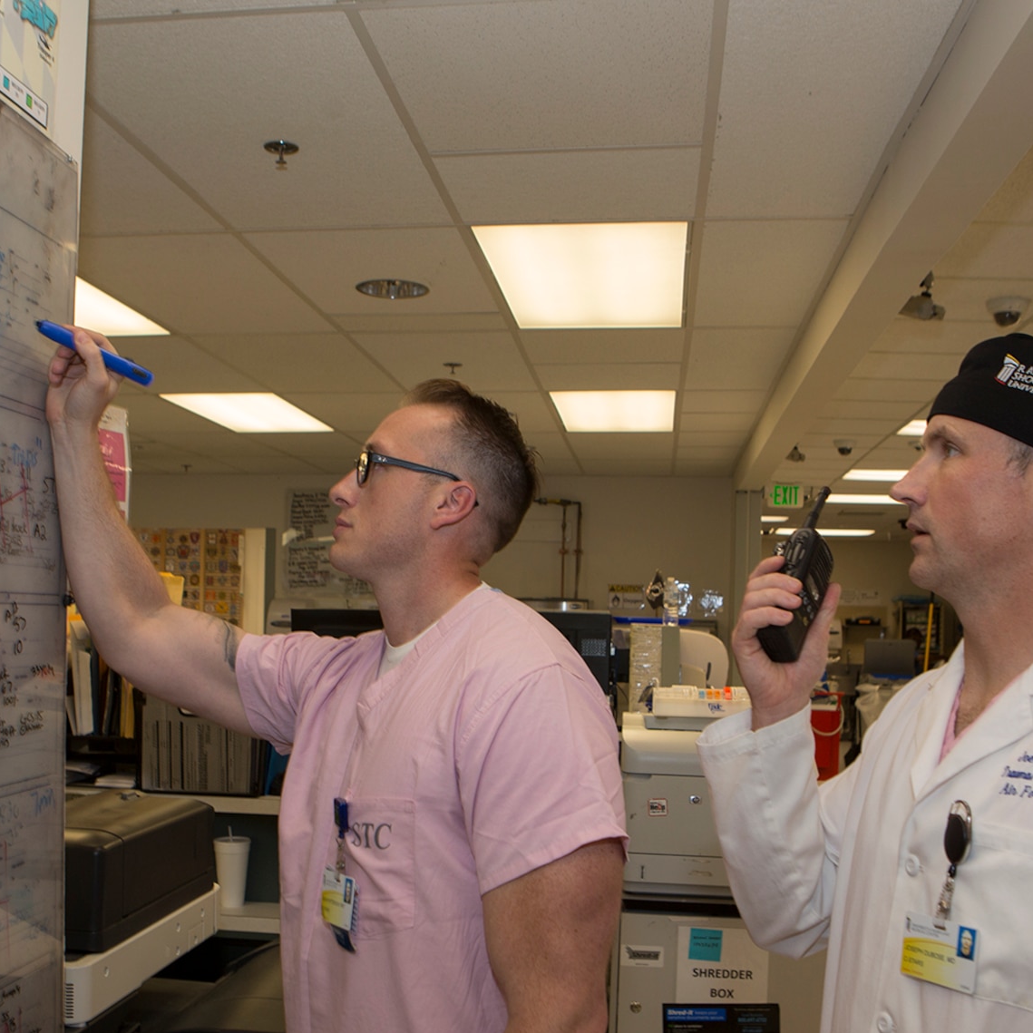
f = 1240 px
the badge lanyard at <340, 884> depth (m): 1.15
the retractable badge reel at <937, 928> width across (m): 0.06
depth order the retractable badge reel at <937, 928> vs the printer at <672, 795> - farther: printer
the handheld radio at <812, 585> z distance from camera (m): 1.26
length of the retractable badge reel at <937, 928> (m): 0.15
